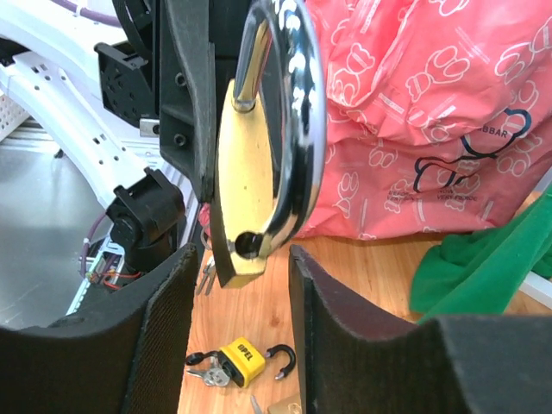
distance from camera to the point at column 356, row 303 (cm) = 8.9
camera-nearest of the point at column 112, row 259 and the point at column 142, row 164 = point at column 142, row 164
true distance the point at column 356, row 303 to the point at column 142, row 164 (cm) = 41.2
